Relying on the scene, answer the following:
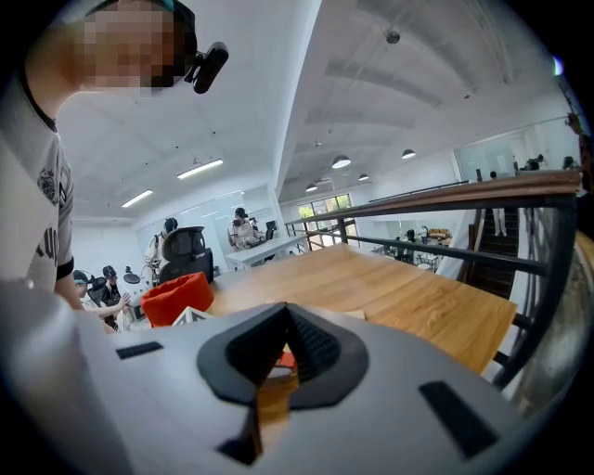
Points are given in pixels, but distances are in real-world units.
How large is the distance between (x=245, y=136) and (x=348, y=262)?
4.098 metres

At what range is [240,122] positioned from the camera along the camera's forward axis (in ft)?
8.805

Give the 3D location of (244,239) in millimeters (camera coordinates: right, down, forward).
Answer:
(-758, 42, 2328)

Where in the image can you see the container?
(177, 296)

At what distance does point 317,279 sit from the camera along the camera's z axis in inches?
21.56

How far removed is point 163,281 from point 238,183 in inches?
161.24

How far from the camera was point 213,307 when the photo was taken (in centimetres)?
52.6

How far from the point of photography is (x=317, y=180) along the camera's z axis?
5967 mm

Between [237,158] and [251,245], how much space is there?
318.4 centimetres

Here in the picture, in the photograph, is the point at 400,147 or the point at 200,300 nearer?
the point at 200,300

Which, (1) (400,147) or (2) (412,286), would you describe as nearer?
(2) (412,286)

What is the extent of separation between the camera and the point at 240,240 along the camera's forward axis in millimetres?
2343

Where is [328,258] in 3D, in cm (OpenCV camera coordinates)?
(21.5, 11.6, 75.2)

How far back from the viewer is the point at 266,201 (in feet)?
14.820

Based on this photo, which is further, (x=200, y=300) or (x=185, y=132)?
(x=185, y=132)

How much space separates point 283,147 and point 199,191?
3.336 m

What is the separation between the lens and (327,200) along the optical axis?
20.169ft

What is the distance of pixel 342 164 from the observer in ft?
10.964
